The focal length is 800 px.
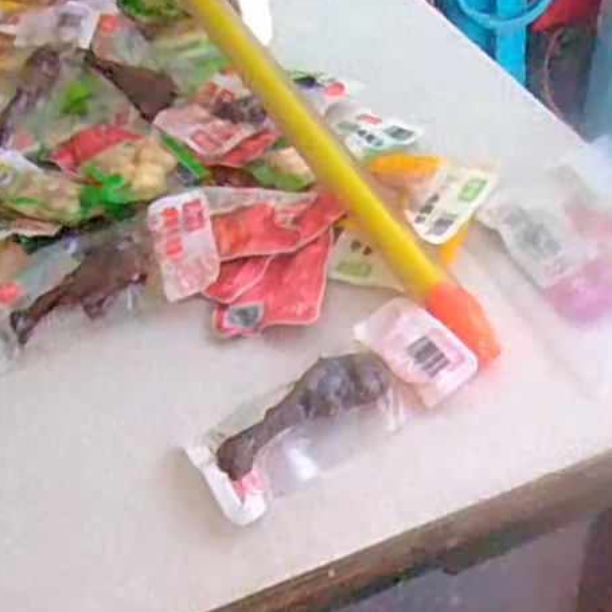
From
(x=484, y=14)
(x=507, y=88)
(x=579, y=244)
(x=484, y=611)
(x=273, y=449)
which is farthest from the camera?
(x=484, y=14)

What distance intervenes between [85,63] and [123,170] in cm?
16.5

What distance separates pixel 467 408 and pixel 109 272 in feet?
0.836

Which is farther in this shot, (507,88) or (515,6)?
(515,6)

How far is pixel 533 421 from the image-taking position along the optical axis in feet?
1.447

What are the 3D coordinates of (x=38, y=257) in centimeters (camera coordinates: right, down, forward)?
(-18.2, -3.3, 55.7)

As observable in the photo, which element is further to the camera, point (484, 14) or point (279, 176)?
point (484, 14)

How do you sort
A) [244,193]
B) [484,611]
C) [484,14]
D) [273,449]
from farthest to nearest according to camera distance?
[484,14] → [484,611] → [244,193] → [273,449]

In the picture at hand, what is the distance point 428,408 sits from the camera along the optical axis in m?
0.445

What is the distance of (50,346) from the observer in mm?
525

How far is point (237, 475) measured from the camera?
42.1cm

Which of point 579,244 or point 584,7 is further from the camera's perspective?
point 584,7

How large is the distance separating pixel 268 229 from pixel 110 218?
0.360 feet

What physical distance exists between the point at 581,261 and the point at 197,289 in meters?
0.250

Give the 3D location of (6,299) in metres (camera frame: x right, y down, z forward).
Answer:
(-0.200, -0.004, 0.548)

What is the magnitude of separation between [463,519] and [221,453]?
13.3 centimetres

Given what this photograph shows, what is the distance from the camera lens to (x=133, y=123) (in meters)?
0.707

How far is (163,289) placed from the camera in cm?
52.9

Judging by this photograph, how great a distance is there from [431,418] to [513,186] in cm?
20.9

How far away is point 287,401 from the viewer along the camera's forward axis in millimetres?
446

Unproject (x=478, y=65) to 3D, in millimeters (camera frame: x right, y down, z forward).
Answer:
(151, -211, 695)

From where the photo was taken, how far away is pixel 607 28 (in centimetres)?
113.0

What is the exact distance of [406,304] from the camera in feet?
1.587
